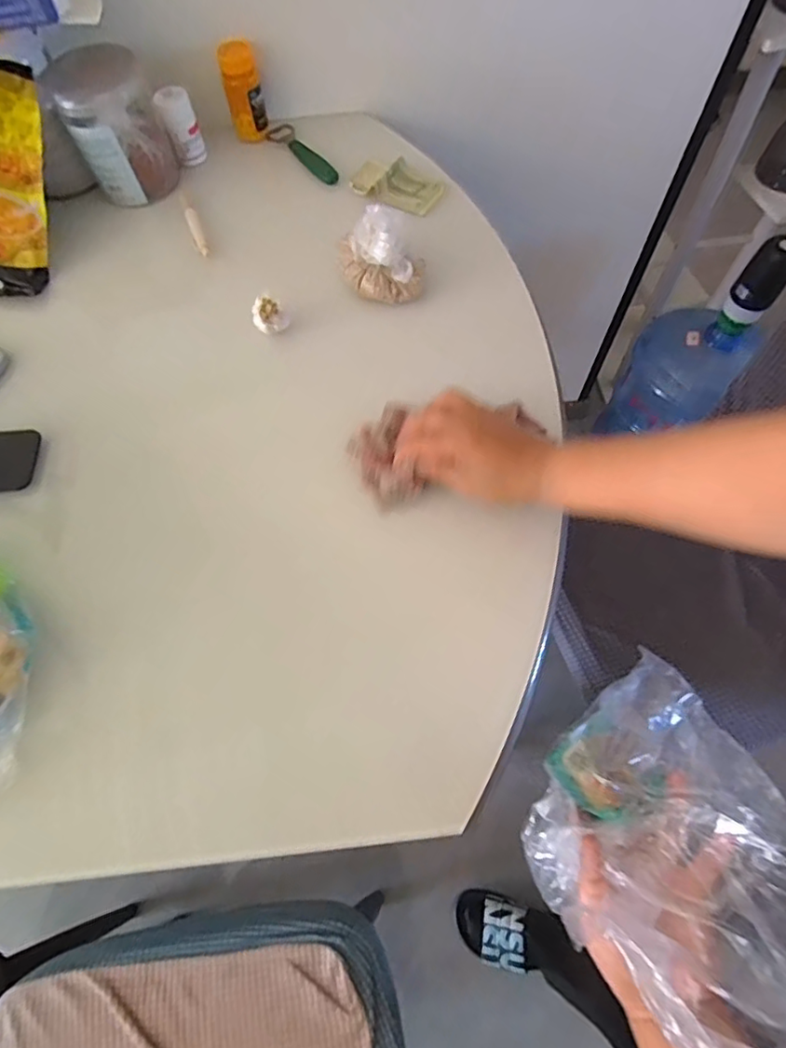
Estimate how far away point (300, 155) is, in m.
0.69
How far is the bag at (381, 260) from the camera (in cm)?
56.7
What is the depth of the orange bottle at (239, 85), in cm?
67.9
